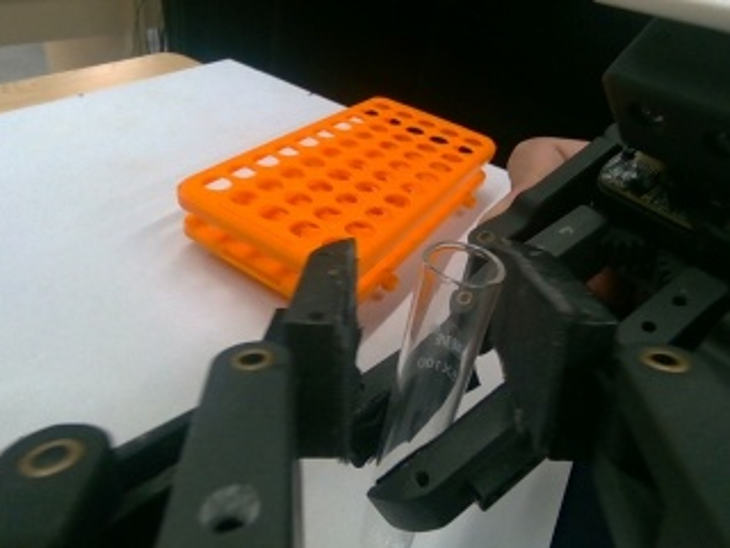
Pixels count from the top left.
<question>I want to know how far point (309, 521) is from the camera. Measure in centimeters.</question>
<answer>20.3 centimeters</answer>
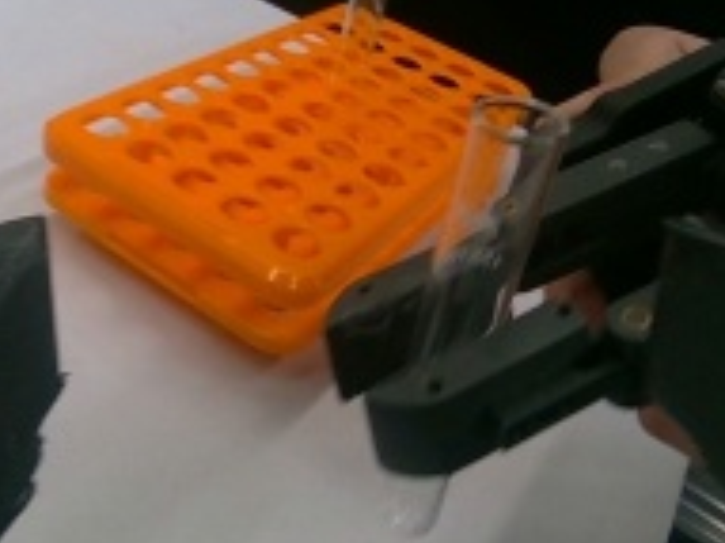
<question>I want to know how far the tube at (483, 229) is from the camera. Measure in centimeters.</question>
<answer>13.6 centimeters</answer>
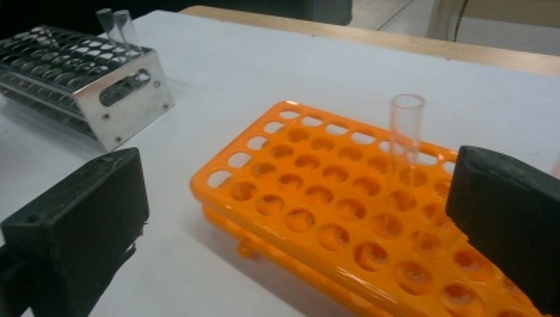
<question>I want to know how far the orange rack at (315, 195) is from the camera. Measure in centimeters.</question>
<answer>19.9 centimeters</answer>
